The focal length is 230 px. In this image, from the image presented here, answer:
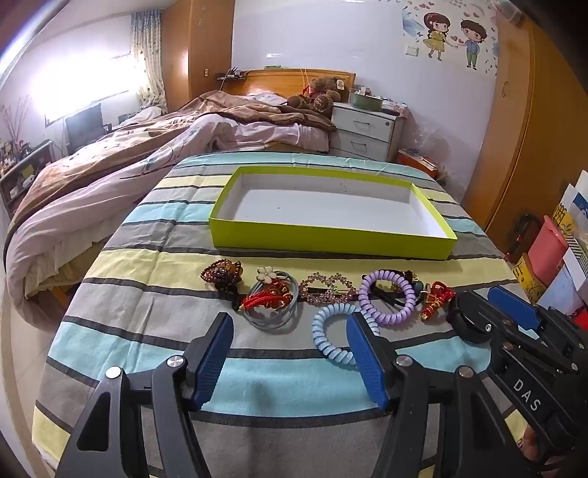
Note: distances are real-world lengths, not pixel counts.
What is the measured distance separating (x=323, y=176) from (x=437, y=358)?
280 mm

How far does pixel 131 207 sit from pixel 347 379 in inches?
27.42

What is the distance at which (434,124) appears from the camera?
116.0 centimetres

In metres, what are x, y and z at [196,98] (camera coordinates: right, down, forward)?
(-0.933, -1.550, 1.659)

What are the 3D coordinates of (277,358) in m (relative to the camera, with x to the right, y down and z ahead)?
(-0.010, 0.071, 0.147)

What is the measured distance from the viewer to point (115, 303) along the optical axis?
0.516ft

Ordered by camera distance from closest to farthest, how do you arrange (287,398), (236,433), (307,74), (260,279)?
(236,433) → (287,398) → (260,279) → (307,74)

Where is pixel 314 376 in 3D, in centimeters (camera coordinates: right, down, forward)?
(1.5, 8.1, 13.8)

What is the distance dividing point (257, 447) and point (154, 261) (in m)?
0.19

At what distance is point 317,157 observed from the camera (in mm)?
441

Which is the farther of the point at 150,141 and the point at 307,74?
the point at 307,74

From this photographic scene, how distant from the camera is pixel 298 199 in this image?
30.3 cm

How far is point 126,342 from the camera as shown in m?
0.14

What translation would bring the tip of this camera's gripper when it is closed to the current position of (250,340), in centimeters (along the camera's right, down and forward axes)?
(-3.0, 2.6, 2.6)

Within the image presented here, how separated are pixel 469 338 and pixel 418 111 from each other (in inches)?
66.24

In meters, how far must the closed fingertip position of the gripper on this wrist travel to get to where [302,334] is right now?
0.04

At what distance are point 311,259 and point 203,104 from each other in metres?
2.10

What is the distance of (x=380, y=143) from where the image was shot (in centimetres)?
112.2

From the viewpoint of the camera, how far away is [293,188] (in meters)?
0.33

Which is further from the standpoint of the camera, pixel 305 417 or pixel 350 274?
pixel 350 274

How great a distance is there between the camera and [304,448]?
100mm

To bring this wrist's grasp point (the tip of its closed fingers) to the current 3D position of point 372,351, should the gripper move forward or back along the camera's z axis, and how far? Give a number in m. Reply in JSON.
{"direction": "back", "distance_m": 0.048}

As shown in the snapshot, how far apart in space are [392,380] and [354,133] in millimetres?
1391

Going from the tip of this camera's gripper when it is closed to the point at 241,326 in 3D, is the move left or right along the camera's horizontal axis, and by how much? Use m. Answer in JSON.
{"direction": "left", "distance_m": 0.038}

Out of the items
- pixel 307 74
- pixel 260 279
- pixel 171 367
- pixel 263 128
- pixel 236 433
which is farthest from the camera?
pixel 307 74

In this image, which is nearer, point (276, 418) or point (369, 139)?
point (276, 418)

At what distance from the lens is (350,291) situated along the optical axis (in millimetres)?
188
